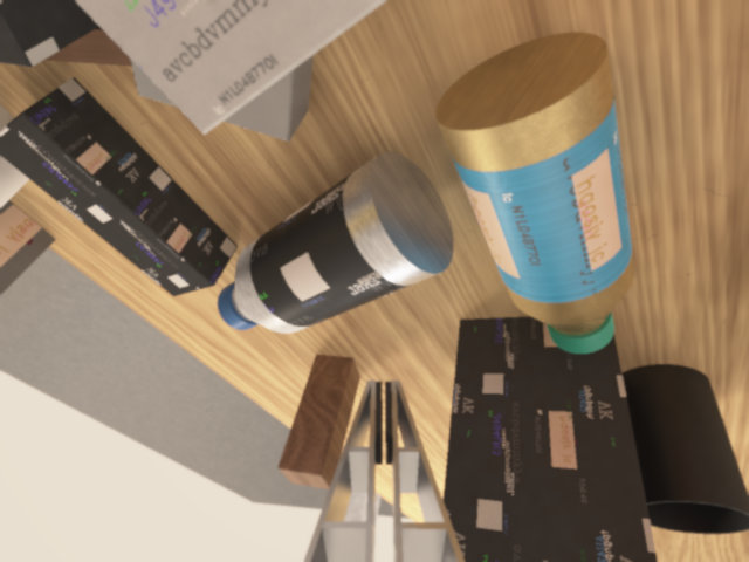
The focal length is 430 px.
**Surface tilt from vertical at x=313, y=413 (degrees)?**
0 degrees.

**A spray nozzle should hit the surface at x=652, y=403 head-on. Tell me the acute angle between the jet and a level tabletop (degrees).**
0 degrees.

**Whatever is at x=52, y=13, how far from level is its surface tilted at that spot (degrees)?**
90 degrees.

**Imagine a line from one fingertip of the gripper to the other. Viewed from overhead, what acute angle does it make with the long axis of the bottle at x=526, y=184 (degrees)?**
63 degrees.

